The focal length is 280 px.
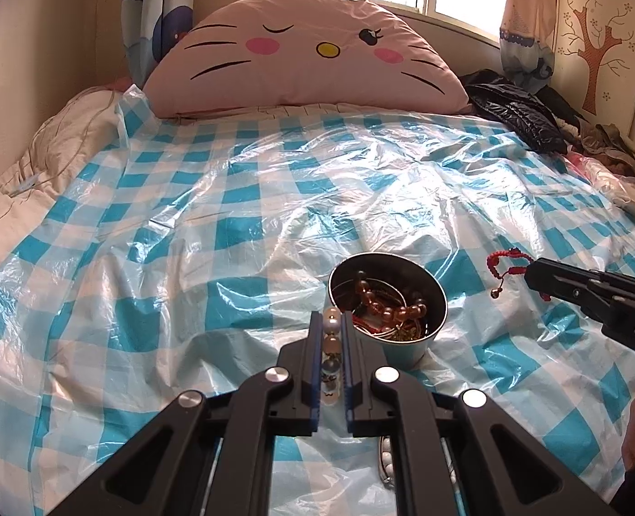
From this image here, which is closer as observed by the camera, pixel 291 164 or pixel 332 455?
pixel 332 455

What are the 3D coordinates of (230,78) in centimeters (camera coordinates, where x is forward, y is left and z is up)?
(65.2, 25.5, 50.7)

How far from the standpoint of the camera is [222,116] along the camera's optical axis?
0.71 m

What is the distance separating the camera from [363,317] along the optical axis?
0.733ft

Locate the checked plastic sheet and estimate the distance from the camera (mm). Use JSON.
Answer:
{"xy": [194, 231], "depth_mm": 310}

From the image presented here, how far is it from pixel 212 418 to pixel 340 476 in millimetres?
121

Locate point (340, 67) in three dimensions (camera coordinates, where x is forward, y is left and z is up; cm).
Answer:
(69.2, -6.1, 56.4)

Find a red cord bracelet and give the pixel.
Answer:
(508,265)

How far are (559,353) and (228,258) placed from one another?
0.36 meters

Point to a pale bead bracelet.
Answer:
(332,349)

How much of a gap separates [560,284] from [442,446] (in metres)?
0.13

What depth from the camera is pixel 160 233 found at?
1.000ft

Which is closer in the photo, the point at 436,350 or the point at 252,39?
the point at 436,350

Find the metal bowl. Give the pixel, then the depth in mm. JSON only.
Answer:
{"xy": [387, 294], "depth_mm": 237}

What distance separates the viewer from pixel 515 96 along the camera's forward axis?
73.9cm

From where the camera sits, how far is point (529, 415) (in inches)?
5.66

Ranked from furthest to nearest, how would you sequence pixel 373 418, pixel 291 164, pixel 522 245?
pixel 291 164 > pixel 522 245 > pixel 373 418

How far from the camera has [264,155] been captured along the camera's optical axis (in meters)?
0.53

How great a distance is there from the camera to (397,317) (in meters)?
0.21

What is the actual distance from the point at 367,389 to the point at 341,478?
114mm

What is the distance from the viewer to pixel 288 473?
130 mm
